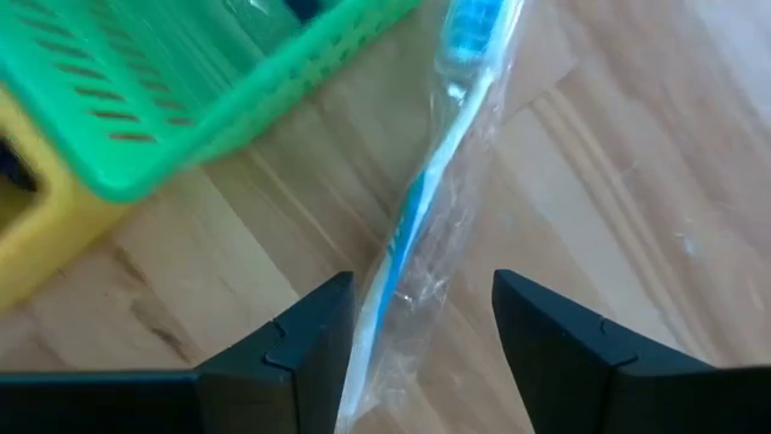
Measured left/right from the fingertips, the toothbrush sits 1.7 cm right.
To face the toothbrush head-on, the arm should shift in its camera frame up.
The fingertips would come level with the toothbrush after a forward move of 4.3 cm.
